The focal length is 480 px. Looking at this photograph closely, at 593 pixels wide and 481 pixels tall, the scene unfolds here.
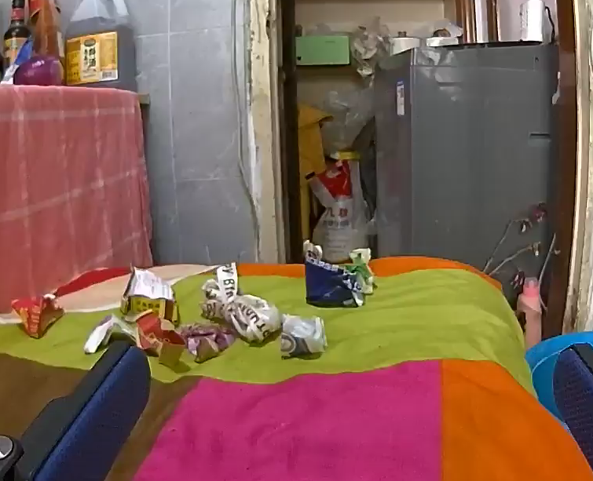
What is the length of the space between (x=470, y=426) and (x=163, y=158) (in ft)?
2.703

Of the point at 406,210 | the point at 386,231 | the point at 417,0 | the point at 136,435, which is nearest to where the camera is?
the point at 136,435

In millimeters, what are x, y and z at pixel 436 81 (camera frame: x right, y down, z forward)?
(376, -432, 1223)

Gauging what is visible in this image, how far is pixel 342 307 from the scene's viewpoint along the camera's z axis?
0.449m

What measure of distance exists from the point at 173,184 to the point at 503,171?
90.8 centimetres

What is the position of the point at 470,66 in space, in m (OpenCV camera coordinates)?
(0.475, -0.481, 1.211)

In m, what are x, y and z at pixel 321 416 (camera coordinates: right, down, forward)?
(0.014, 0.108, 0.283)

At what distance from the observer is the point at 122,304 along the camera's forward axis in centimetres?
44.1

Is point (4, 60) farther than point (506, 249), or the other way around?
point (506, 249)

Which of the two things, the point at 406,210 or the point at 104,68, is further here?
the point at 406,210

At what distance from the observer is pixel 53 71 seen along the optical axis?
2.274 ft

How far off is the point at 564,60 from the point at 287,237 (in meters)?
0.775

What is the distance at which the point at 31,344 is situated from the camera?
1.188 feet

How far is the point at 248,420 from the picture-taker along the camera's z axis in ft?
0.943

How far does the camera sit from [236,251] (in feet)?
3.232

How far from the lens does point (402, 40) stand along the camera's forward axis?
6.571 ft

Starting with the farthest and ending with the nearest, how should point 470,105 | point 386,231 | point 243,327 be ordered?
point 386,231 > point 470,105 > point 243,327

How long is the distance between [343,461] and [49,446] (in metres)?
0.203

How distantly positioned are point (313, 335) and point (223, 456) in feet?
0.440

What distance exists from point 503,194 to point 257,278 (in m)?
1.006

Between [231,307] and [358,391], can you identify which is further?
[231,307]

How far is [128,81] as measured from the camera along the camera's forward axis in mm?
865

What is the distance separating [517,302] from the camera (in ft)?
4.086
